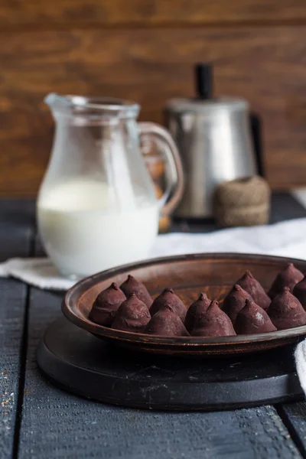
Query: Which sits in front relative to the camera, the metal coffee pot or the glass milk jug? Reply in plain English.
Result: The nearer one is the glass milk jug.
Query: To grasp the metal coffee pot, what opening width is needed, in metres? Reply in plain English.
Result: Maybe 0.11 m.
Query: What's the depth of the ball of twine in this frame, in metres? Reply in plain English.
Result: Roughly 1.45 m.
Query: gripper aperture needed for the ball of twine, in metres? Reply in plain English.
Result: About 0.07 m across.
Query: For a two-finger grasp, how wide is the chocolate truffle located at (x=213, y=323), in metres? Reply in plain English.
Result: It measures about 0.03 m.
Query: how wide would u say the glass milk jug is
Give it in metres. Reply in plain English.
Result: I'd say 0.14 m.
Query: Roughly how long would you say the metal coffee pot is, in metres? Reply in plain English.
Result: My estimate is 0.20 m.
